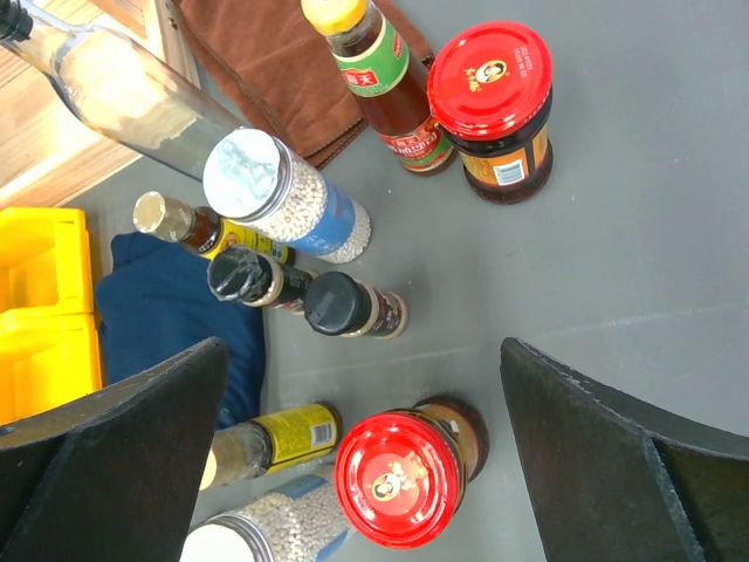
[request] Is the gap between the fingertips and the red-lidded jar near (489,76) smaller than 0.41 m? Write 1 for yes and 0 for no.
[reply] 1
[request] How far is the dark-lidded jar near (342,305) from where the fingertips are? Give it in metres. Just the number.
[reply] 0.139
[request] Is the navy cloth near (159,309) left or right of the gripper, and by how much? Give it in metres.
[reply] left: 0.200
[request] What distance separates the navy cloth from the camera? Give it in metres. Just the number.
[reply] 0.435
